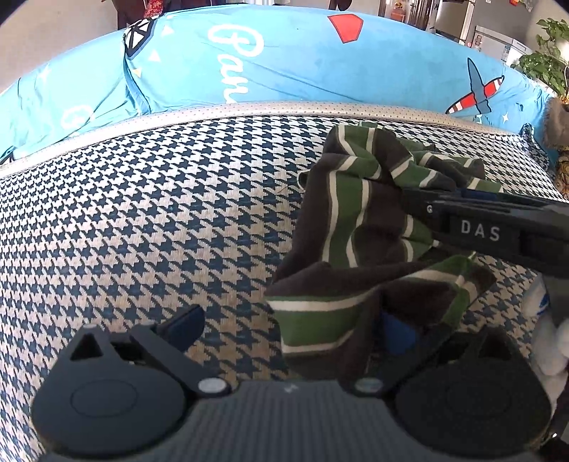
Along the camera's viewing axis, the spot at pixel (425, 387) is 5.2 centimeters out.
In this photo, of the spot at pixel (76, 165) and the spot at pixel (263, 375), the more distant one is the spot at pixel (76, 165).
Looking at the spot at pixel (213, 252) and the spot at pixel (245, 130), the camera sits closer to the spot at pixel (213, 252).
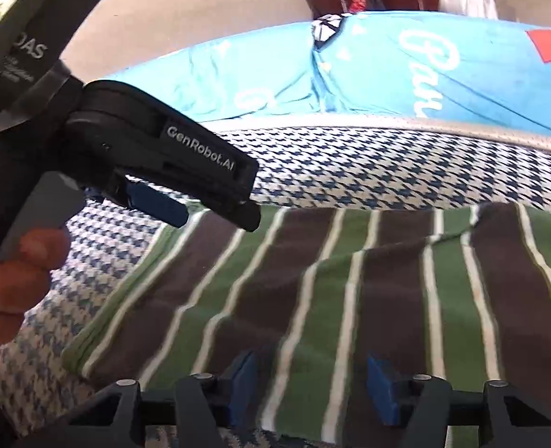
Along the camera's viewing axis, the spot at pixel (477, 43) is 36.9 centimeters out.
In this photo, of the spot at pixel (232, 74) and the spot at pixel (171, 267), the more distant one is the spot at pixel (232, 74).
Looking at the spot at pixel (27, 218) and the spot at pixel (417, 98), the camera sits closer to the spot at pixel (27, 218).
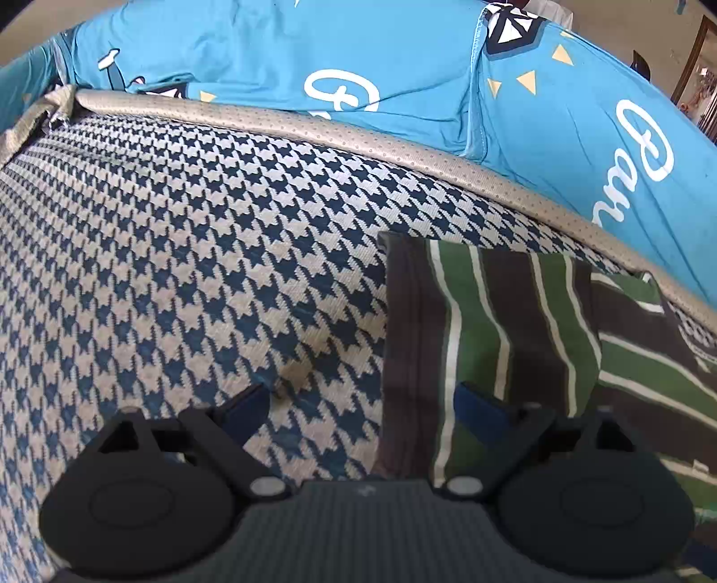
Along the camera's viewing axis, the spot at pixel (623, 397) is 16.6 centimeters out.
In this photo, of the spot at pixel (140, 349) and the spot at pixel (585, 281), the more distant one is the spot at pixel (585, 281).
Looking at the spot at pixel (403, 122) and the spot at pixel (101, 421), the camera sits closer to the spot at pixel (101, 421).
